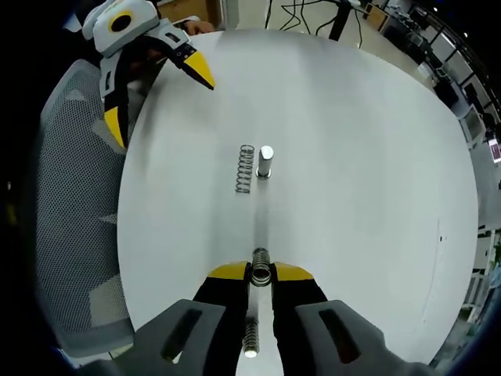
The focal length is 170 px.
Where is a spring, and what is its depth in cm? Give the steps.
Pixel: (246, 158)
Edges: (242, 192), (247, 145)
Span in the image = √((247 - 242)² + (192 - 145)²) = 47 px
Real span ≈ 5.6 cm
Distance = focal length × real span / span in the image = 170 × 5.6 / 47 = 20.3 cm
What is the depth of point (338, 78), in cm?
22.0
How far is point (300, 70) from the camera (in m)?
0.220
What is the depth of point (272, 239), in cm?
17.1
